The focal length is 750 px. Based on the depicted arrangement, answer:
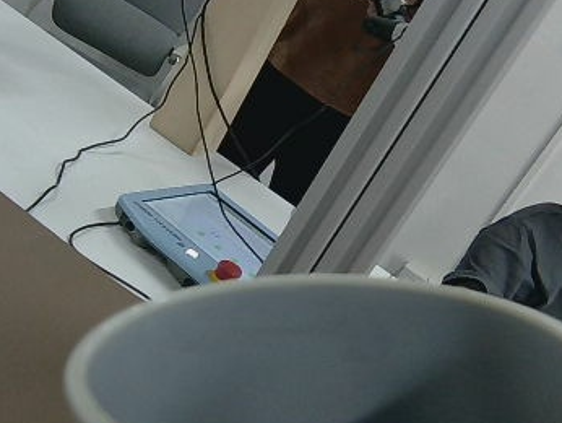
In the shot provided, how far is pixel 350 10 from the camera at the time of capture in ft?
4.901

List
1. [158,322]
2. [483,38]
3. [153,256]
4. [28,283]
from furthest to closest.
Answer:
1. [153,256]
2. [28,283]
3. [483,38]
4. [158,322]

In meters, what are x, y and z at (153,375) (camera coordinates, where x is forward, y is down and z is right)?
(0.141, 0.031, -0.024)

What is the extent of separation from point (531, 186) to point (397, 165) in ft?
6.441

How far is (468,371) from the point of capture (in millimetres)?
145

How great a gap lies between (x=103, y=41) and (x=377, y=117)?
2.147 m

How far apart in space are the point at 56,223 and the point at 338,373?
2.372ft

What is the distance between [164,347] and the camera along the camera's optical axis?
0.467 feet

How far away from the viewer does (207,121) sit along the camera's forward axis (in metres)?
1.209

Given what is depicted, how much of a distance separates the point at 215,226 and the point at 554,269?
722 millimetres

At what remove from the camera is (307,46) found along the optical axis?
5.006ft

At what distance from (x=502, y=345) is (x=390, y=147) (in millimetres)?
332

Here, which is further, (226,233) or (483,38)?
(226,233)

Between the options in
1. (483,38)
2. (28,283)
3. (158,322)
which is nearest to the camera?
(158,322)

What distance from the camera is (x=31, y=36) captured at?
4.367 ft

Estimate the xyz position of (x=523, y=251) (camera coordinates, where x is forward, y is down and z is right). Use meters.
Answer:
(1.386, 0.073, 0.443)

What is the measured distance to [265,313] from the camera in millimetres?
152

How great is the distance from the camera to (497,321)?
0.459 ft

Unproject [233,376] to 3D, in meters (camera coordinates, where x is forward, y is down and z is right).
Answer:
(0.152, 0.033, -0.010)

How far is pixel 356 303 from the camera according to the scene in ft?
0.501

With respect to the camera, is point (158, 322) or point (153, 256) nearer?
point (158, 322)

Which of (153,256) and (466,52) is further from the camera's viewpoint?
(153,256)
